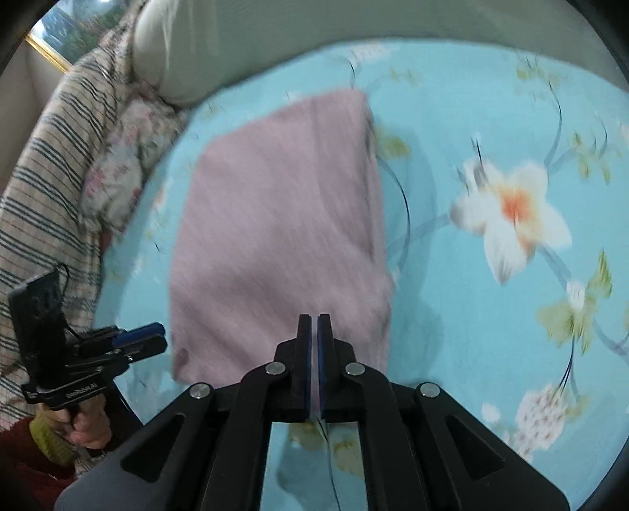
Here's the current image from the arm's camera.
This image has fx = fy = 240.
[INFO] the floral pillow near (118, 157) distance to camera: 41.4 cm
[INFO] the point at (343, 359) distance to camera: 8.8 cm
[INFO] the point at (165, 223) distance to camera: 36.2 cm
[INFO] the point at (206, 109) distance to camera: 41.2 cm
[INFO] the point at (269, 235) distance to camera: 17.0 cm
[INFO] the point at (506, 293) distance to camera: 12.5 cm
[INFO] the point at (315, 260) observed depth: 15.0 cm
